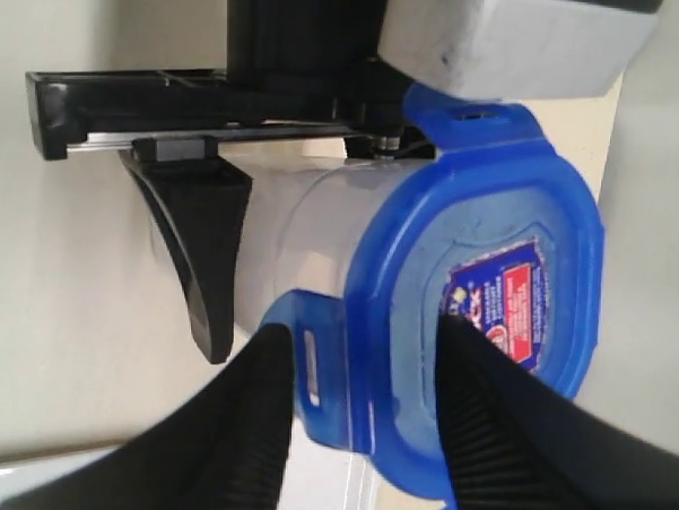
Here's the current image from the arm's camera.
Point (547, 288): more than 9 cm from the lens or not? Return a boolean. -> True
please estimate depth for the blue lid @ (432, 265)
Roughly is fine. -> I'd say 12 cm.
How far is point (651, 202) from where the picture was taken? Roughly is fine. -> It's 45 cm away.
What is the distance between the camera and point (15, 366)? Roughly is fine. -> Its depth is about 22 cm.
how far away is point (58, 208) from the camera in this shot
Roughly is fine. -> 21 cm.
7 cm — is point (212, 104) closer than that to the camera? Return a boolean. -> False
